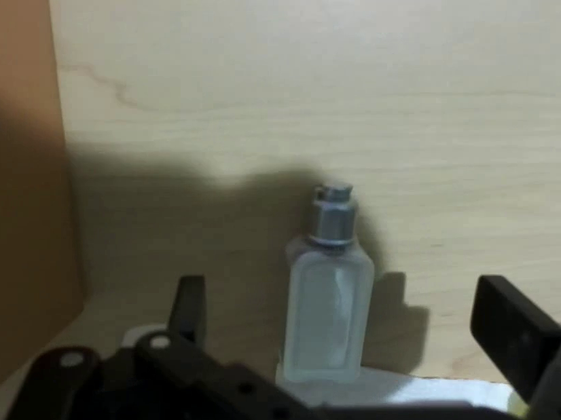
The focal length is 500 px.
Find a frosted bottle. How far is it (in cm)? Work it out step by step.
Pixel: (324, 318)
Edges: (322, 380), (336, 183)
Size in pixels = √((336 - 322)² + (380 - 183)²) = 197 px
Physical size ≈ 7.7 cm
Depth = focal length · physical size / size in pixels = 500 · 7.7 / 197 = 19.5 cm
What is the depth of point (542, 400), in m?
0.09
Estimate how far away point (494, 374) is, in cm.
22.9
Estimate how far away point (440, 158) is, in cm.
19.0
